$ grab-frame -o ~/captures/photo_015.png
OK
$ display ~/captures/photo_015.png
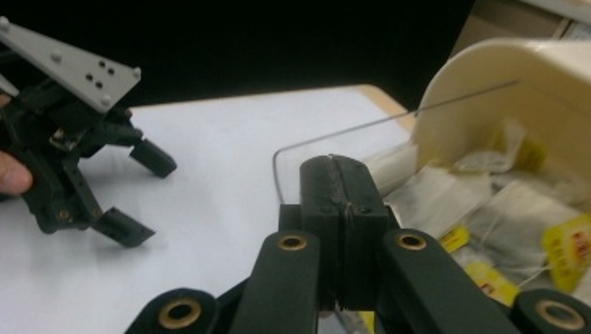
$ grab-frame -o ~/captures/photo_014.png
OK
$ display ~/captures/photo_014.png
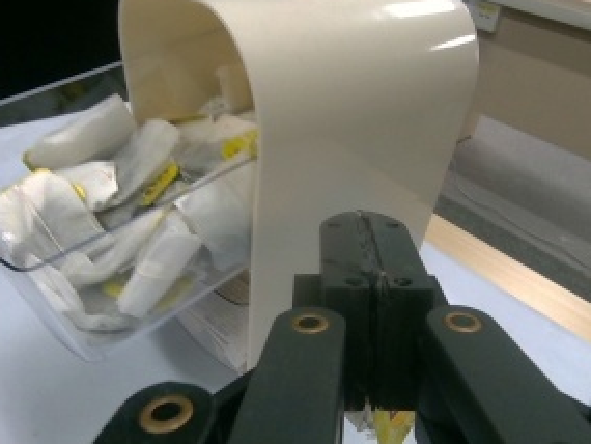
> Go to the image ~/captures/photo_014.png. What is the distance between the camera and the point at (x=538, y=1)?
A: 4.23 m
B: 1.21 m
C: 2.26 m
B
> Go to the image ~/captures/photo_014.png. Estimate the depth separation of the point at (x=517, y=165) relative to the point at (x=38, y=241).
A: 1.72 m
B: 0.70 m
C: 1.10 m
A
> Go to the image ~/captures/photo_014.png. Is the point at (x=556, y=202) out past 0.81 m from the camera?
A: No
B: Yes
B
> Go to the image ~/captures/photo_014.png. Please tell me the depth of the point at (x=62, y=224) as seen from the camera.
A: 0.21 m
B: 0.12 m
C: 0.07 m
A
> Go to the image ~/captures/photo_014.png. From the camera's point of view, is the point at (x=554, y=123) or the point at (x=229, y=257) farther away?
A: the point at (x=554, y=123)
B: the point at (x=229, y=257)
A
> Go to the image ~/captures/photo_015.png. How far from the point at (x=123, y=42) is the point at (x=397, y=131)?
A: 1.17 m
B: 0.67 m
B
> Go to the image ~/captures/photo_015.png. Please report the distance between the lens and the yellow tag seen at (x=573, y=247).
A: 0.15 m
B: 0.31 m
A
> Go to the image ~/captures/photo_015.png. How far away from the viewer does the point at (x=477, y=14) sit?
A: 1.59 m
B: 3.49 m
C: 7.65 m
A
